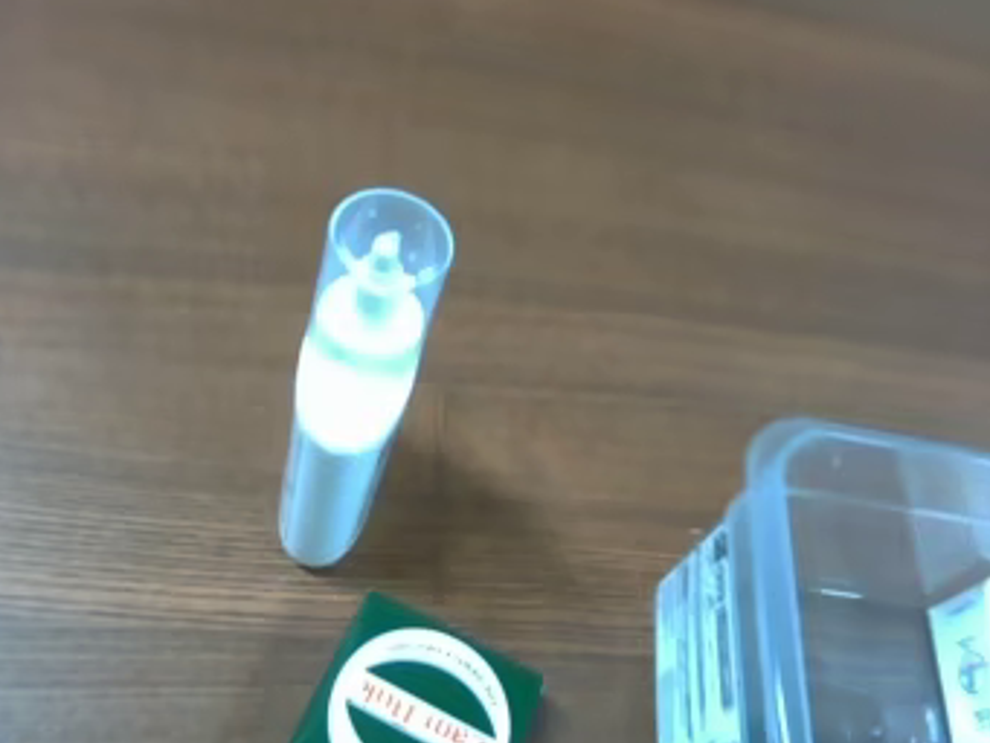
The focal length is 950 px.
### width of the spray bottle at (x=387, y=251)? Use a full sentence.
Side to side, the width of the spray bottle at (x=387, y=251) is about 2.9cm.

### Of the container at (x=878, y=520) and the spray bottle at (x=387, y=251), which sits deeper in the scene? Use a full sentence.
For the container at (x=878, y=520) versus the spray bottle at (x=387, y=251), the deeper object is the container.

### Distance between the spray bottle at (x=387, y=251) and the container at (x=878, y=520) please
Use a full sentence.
The actual distance between the spray bottle at (x=387, y=251) and the container at (x=878, y=520) is close to 19.8cm.

